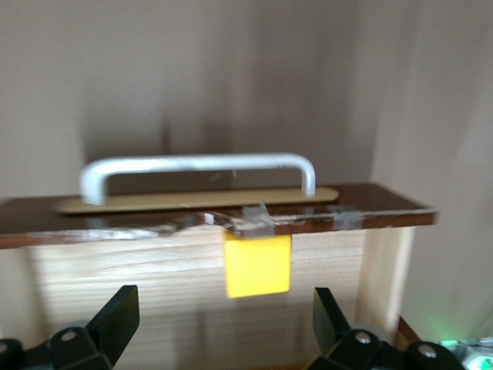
**Compute the left/right, up/down and forward/back components of the move to the handle at (95, 173), in the hand frame. Roughly is fine.**
left: 104 millimeters, up: 62 millimeters, forward: 68 millimeters

**Along the tool's pointing axis, how far past the tip is the yellow block at (257, 264)? Roughly is fine.**
approximately 72 millimeters

**What left-right shift would put the TCP in line with the yellow block at (257, 264)? Roughly is fine.**
right: 19 millimeters

